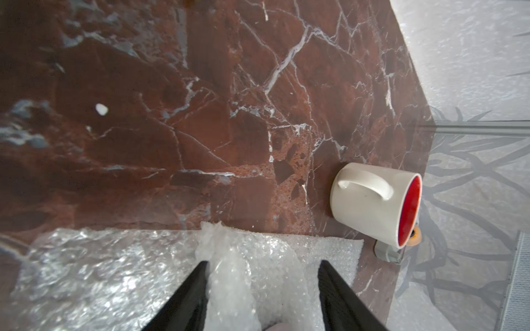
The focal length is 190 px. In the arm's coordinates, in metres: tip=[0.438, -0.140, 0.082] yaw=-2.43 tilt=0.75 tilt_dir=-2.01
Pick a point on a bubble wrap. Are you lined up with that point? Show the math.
Bubble wrap: pixel (98, 279)
Spot straight below the gripper: (208, 220)
Gap right in the picture ≈ -0.067 m
Gap up in the picture ≈ -0.013 m
Picture right, in the arm's axes = (cos(yaw), sin(yaw)) = (cos(-2.43), sin(-2.43)) = (-0.757, -0.653)
Picture up, in the arm's axes = (-sin(yaw), cos(yaw)) = (0.653, -0.757)
Move = gap right · picture right + gap up · picture up = -0.067 · (-0.757, -0.653) + (-0.013) · (0.653, -0.757) = (0.042, 0.054) m
Target = tip + move = (0.438, -0.140) + (0.042, 0.054) = (0.480, -0.086) m
Distance to move = √(0.042² + 0.054²) = 0.068 m
Lined up (within 0.02 m)? 0.068 ≥ 0.02, so no
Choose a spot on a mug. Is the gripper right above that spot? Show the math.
Mug: pixel (376, 194)
Spot straight below the gripper: (208, 220)
Gap right in the picture ≈ 0.164 m
Gap up in the picture ≈ -0.001 m
Picture right, in the arm's axes = (cos(yaw), sin(yaw)) = (cos(-2.43), sin(-2.43)) = (-0.757, -0.653)
Picture up, in the arm's axes = (-sin(yaw), cos(yaw)) = (0.653, -0.757)
Move = gap right · picture right + gap up · picture up = 0.164 · (-0.757, -0.653) + (-0.001) · (0.653, -0.757) = (-0.125, -0.106) m
Target = tip + move = (0.438, -0.140) + (-0.125, -0.106) = (0.313, -0.246) m
Distance to move = √((-0.125)² + (-0.106)²) = 0.164 m
Lined up (within 0.02 m)? 0.164 ≥ 0.02, so no
